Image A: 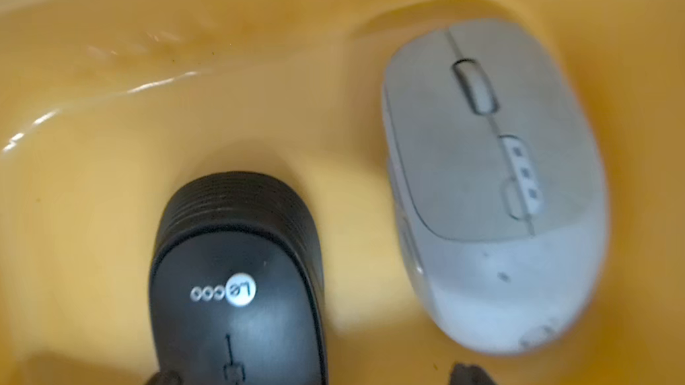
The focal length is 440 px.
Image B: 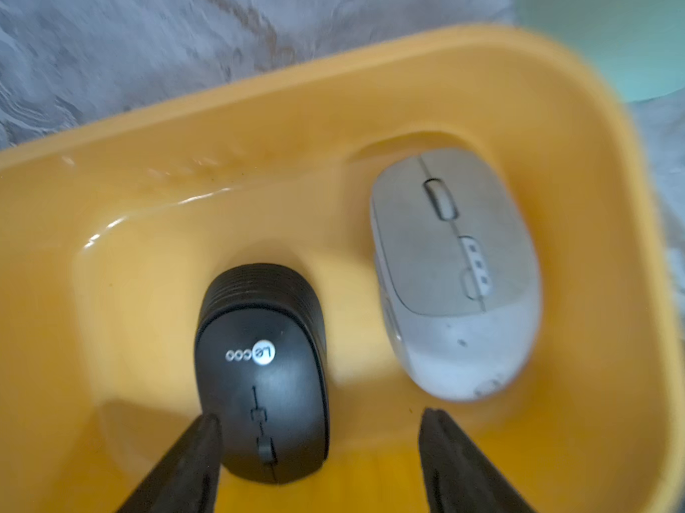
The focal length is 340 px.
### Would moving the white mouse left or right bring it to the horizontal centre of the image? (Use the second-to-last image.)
left

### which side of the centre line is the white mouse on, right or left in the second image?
right

